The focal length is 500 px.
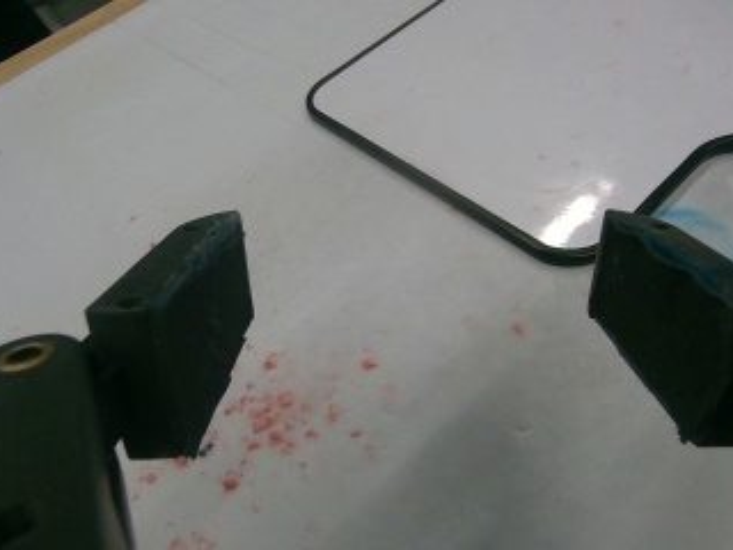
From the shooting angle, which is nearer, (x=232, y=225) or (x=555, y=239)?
(x=232, y=225)

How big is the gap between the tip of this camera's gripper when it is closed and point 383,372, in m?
0.05

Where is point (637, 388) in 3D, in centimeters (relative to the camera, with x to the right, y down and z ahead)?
(7.1, 3.0, 12.6)

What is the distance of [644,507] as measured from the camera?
111mm

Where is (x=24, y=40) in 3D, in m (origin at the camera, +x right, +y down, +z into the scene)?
(-0.923, -0.635, 1.393)

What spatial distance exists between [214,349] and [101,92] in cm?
27.0

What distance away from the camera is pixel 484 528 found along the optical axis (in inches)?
4.61

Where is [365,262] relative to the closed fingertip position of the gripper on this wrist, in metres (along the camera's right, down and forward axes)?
(-0.011, 0.000, 0.066)

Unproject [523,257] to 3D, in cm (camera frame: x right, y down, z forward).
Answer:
(5.1, -0.6, 15.8)

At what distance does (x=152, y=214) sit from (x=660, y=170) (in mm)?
199

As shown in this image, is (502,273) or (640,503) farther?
(502,273)

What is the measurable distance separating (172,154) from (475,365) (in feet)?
0.59

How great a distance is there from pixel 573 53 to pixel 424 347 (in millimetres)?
148

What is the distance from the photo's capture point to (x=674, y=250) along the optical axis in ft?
0.28

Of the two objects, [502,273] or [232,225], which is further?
[502,273]

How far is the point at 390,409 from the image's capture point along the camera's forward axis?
140 mm

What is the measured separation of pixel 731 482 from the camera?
0.357 ft

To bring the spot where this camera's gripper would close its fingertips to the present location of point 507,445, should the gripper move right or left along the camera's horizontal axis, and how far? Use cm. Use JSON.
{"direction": "right", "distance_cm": 2.5}

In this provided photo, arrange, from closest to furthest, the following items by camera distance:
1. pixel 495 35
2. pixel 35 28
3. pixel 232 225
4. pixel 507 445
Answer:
1. pixel 232 225
2. pixel 507 445
3. pixel 495 35
4. pixel 35 28

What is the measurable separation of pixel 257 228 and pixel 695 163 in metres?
0.16

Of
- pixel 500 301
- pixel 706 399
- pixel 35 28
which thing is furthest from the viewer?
pixel 35 28

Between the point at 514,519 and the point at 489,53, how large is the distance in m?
0.19

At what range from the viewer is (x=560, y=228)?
0.518ft

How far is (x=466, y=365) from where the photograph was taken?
0.467ft

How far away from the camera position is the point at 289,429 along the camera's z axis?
14.5 centimetres

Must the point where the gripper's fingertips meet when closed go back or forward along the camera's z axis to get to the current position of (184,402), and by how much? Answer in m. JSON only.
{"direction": "back", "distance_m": 0.027}

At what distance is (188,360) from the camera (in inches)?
3.25
